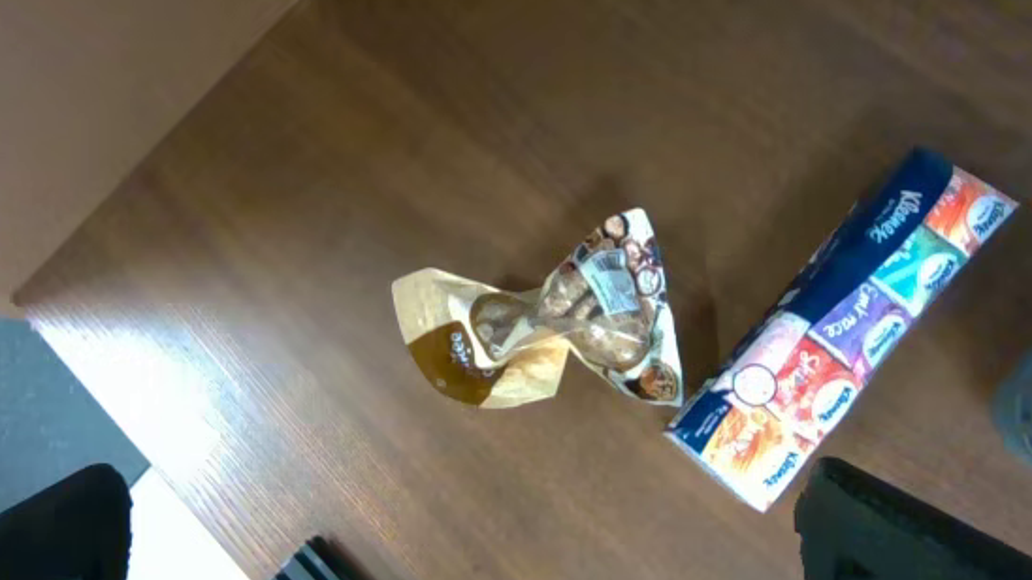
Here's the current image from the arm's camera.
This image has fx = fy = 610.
[INFO] the multicoloured tissue pack major axis length: 26 centimeters
[INFO] the snack bag at 488,338 distance to camera: 44 centimeters
[INFO] the multicoloured tissue pack distance to camera: 40 centimeters
